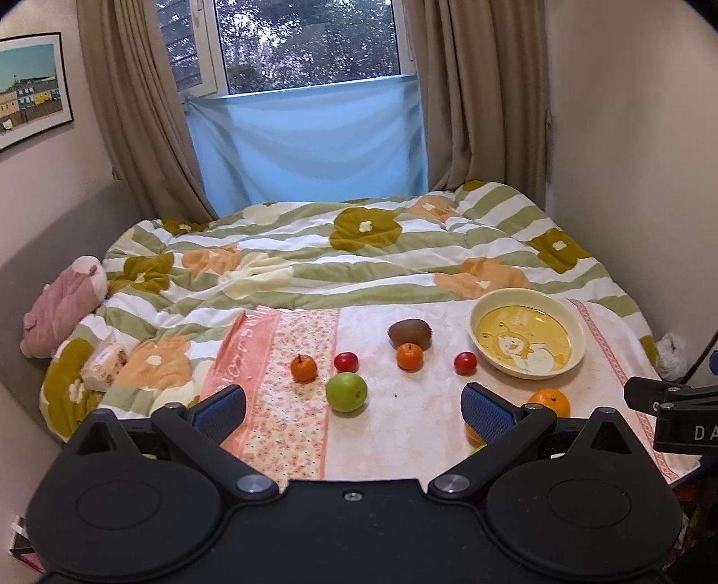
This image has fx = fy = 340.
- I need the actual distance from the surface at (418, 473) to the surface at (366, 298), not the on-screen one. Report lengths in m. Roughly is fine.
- about 0.61 m
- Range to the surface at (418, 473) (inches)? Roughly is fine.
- about 14 in
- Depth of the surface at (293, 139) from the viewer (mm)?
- about 1478 mm
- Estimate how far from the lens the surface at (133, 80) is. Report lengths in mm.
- about 997 mm
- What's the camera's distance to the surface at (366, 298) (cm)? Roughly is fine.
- about 92 cm
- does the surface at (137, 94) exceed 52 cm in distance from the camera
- yes
